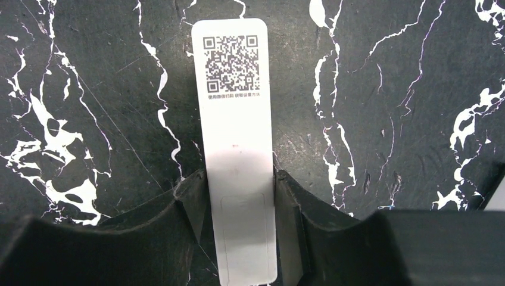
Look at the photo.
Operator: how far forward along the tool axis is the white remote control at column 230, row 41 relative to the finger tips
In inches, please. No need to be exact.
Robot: 1 inch.
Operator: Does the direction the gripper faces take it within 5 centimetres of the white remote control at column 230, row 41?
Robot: Nope.
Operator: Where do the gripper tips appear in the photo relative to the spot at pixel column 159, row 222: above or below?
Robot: The gripper tips appear above the spot at pixel column 159, row 222 in the photo.
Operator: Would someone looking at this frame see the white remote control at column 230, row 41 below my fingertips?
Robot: Nope.
